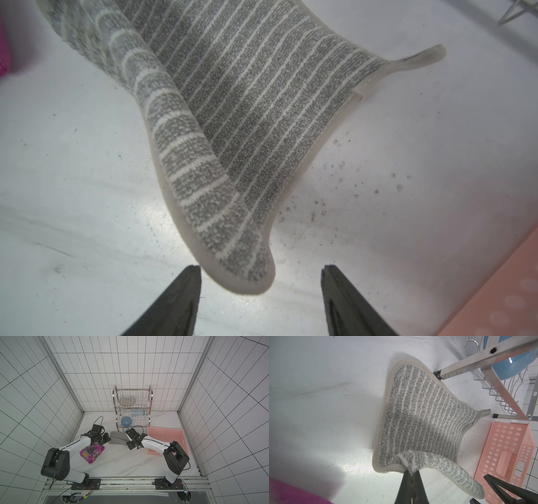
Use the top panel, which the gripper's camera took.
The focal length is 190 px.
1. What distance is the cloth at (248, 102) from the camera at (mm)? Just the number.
156
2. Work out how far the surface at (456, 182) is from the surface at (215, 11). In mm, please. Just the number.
238
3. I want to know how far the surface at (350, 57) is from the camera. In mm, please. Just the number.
156
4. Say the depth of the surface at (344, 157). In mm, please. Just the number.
154
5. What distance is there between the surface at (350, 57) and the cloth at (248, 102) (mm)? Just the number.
91
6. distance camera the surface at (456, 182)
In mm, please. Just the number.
151
